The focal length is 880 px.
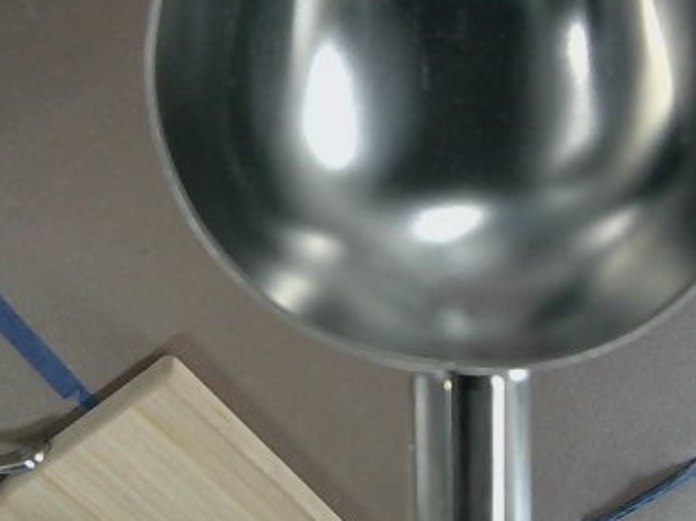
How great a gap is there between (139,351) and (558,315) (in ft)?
0.835

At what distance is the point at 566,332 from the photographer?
13.0cm

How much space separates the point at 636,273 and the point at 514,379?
0.033 metres

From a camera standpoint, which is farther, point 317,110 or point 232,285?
point 232,285

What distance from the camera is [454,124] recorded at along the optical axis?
13.3 cm

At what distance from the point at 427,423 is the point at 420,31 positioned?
59 millimetres

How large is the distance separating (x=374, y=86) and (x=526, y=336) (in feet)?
0.146

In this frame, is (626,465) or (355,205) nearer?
(355,205)

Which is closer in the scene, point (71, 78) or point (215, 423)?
point (71, 78)

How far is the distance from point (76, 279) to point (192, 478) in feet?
0.305

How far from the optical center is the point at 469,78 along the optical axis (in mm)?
133

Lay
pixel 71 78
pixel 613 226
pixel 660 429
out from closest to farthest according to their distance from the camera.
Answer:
pixel 613 226 → pixel 71 78 → pixel 660 429

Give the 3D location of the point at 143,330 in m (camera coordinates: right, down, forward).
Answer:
(-0.081, 0.028, 0.352)

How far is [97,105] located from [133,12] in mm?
36

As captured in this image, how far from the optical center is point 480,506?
11.2cm

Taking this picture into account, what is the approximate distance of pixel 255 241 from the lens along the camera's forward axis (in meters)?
0.137

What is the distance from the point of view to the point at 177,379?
34.7cm

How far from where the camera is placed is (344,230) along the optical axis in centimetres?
13.5

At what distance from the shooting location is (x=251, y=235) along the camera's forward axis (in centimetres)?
13.8

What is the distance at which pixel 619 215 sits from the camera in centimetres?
13.4

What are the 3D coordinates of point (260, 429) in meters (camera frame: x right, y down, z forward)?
(-0.037, 0.071, 0.377)

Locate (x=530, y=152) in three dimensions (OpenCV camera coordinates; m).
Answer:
(0.028, -0.017, 0.133)

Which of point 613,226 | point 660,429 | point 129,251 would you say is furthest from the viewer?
point 660,429
